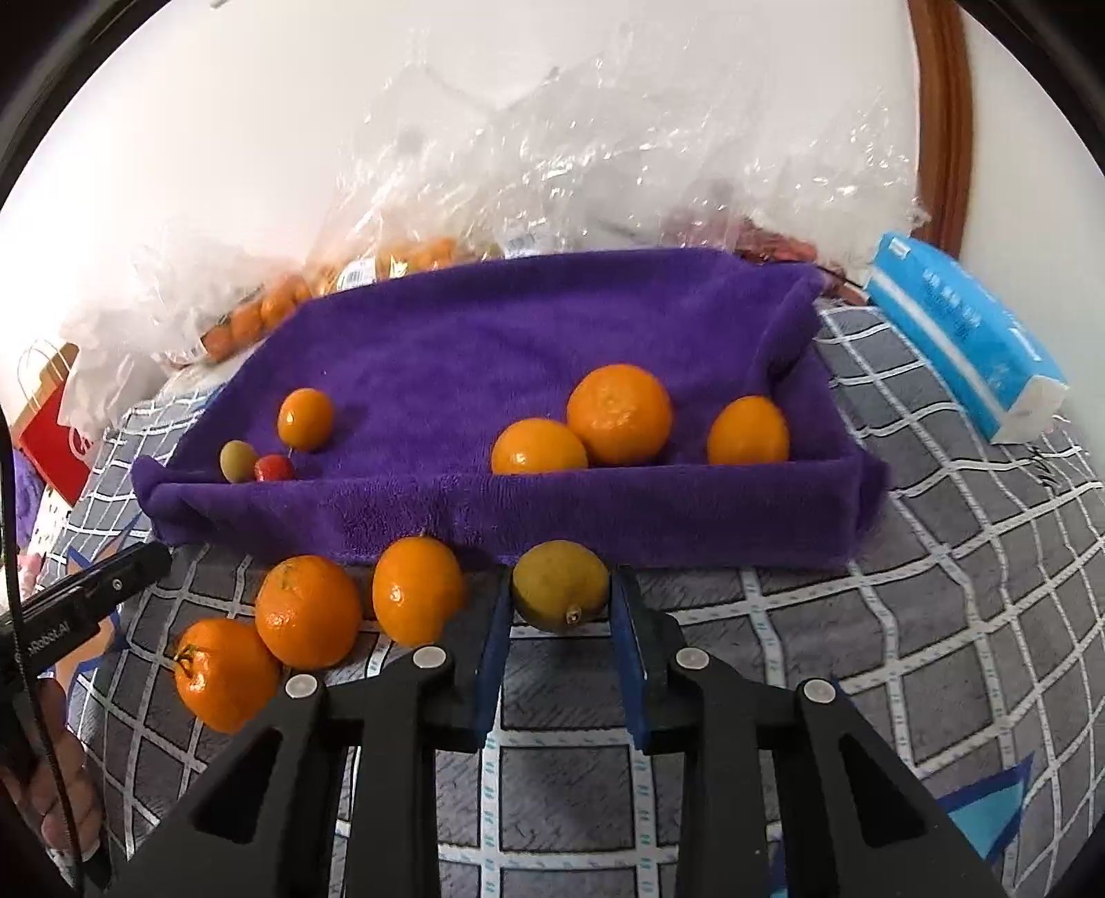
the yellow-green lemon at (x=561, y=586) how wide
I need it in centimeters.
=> It measures about 2.5 cm.
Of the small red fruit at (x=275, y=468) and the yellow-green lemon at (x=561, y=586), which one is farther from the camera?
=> That would be the small red fruit.
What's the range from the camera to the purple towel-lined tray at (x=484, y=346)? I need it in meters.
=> About 0.248 m from the camera.
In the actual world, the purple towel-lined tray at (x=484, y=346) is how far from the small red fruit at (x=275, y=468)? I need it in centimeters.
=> The distance is about 14.0 cm.
